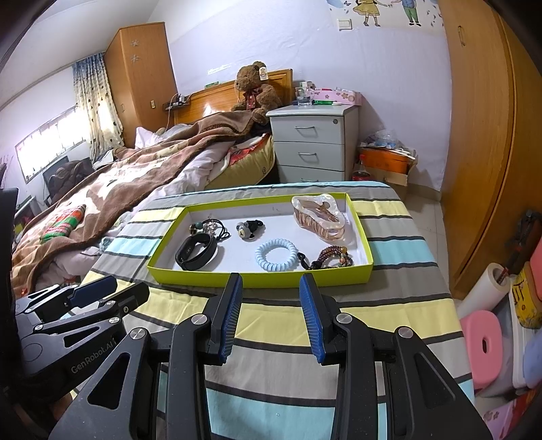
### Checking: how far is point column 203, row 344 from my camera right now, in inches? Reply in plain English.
Measured from the camera, point column 203, row 344 is 2.7 inches away.

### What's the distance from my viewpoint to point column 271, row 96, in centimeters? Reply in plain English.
The camera is separated from point column 271, row 96 by 103.8 centimeters.

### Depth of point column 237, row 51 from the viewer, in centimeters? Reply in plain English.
Point column 237, row 51 sits 123.3 centimeters from the camera.

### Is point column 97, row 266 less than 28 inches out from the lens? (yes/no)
Yes.

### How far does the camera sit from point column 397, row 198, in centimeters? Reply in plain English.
The distance from the camera to point column 397, row 198 is 32.8 centimeters.

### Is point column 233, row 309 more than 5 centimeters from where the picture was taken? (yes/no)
Yes.

